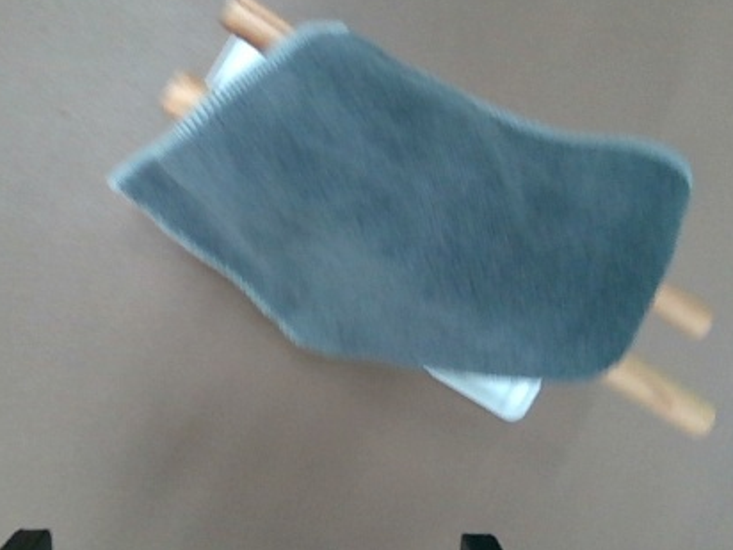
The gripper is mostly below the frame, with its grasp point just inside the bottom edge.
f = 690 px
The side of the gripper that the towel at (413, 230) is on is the right.
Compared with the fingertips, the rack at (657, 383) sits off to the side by fifteen centimetres right.
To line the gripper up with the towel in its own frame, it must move seven centimetres up.
